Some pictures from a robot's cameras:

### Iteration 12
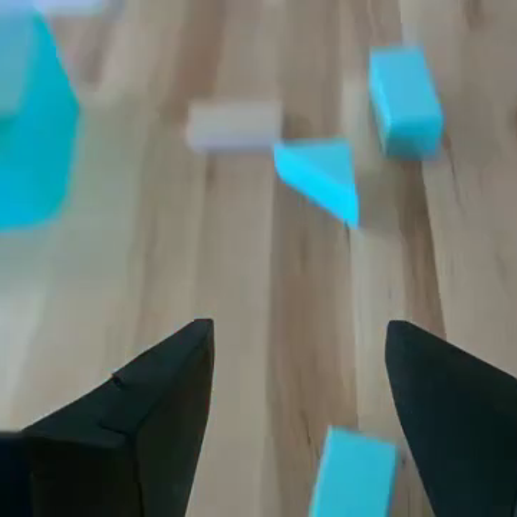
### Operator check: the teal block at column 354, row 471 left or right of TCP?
right


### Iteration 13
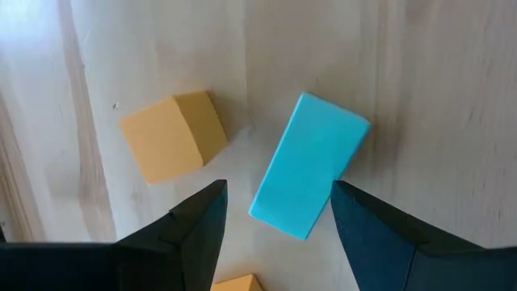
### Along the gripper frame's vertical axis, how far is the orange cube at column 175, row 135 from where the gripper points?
up by 25 millimeters


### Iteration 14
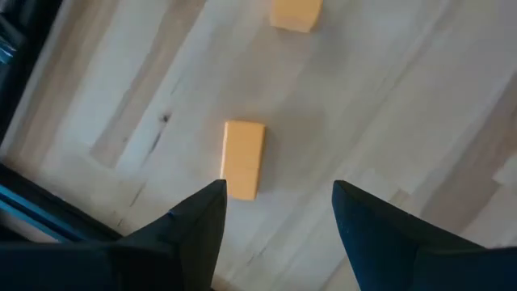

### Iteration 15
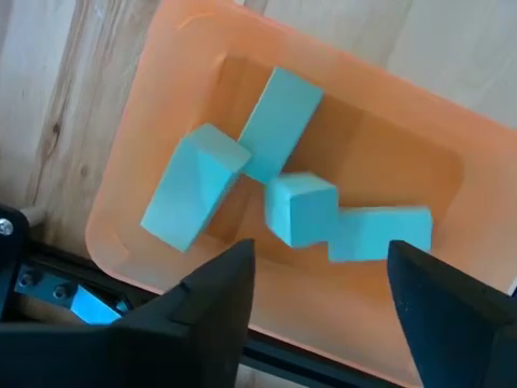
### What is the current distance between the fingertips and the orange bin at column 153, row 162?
149 millimeters


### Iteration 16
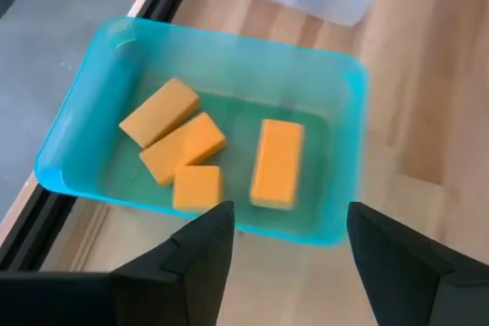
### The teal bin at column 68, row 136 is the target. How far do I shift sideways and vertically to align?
left by 137 millimeters; up by 10 millimeters


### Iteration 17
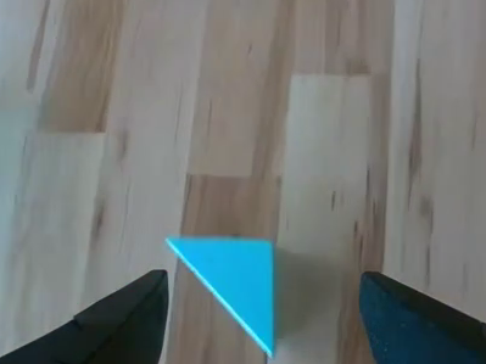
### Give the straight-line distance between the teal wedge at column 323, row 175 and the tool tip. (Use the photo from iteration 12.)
152 millimeters

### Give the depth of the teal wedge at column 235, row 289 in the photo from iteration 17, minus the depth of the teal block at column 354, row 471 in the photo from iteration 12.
-62 millimeters

